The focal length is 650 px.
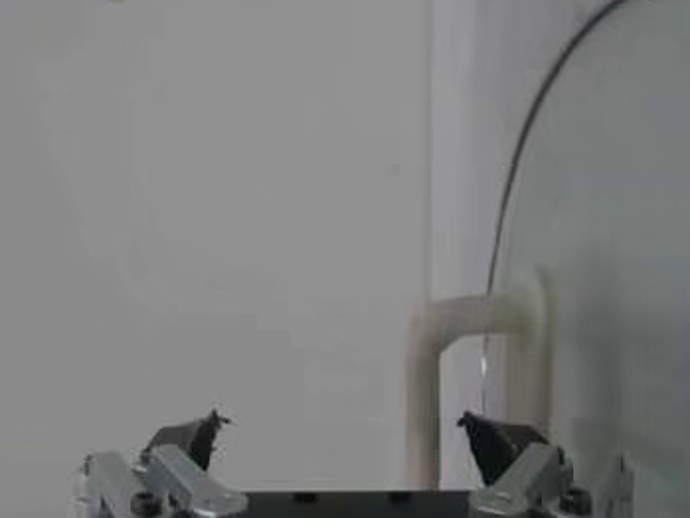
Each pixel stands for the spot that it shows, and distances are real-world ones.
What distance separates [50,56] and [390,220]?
0.313 m

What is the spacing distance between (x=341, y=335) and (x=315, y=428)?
8.0cm

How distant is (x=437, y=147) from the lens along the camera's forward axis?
527mm

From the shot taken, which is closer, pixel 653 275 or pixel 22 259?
pixel 653 275

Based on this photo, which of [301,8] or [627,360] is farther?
[301,8]

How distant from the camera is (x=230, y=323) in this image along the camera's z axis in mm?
535

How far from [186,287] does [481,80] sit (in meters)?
0.283

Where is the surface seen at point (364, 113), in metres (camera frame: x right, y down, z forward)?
(0.015, -0.122, 0.552)

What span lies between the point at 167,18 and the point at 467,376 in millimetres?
375

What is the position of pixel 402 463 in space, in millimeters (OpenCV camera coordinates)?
(47, 171, 544)

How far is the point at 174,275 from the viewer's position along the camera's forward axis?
531mm

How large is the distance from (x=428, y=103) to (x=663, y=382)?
39.1 centimetres

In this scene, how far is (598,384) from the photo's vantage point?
247 mm

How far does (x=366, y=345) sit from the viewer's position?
1.791 ft

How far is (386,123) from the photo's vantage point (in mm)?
554

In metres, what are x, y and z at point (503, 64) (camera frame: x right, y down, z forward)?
(0.085, -0.105, 0.360)

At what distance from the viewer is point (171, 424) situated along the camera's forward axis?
1.723 ft

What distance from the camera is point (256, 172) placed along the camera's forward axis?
54.1 cm

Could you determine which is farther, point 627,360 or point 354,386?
point 354,386

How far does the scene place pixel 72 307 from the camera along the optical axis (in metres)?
0.521

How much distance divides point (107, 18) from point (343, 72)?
20.1 centimetres
